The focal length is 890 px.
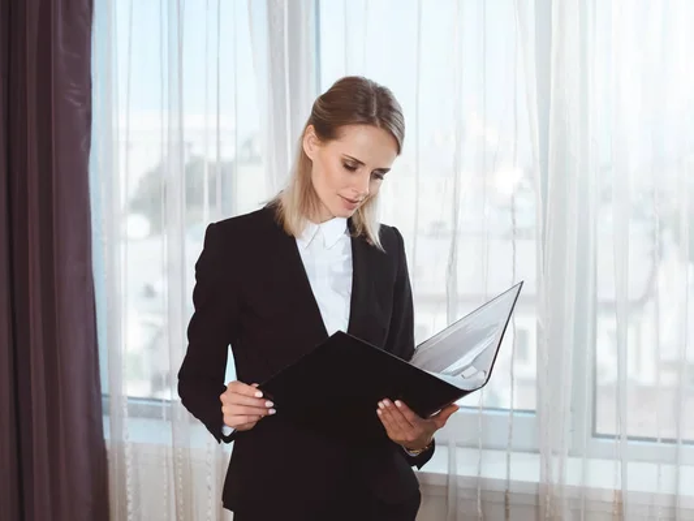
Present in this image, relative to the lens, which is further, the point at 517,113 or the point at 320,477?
the point at 517,113

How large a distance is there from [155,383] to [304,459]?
0.93 metres

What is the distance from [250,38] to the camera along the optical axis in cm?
208

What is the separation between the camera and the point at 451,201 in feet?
6.44

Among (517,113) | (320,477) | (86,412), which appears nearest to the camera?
(320,477)

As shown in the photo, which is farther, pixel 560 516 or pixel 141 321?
pixel 141 321

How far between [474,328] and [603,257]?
0.67m

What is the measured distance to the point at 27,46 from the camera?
2.18m

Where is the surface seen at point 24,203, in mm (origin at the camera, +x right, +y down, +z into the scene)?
(-807, -142, 2237)

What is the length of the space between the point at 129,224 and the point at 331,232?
92 cm

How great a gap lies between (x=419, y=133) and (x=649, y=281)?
583mm

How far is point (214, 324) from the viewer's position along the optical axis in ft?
4.60

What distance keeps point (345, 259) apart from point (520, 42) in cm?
71

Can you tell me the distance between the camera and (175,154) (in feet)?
7.09

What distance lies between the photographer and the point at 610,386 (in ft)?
6.19

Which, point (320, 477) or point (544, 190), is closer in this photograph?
point (320, 477)

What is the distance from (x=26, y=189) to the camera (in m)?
2.23

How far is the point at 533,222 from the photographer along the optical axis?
192cm

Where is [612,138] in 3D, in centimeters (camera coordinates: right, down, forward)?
(54, -25, 181)

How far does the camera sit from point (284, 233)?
4.69 ft

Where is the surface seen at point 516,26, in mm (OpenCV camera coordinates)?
(360, -497, 1884)

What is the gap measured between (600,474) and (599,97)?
0.81 metres

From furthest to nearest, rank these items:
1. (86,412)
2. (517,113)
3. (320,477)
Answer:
1. (86,412)
2. (517,113)
3. (320,477)
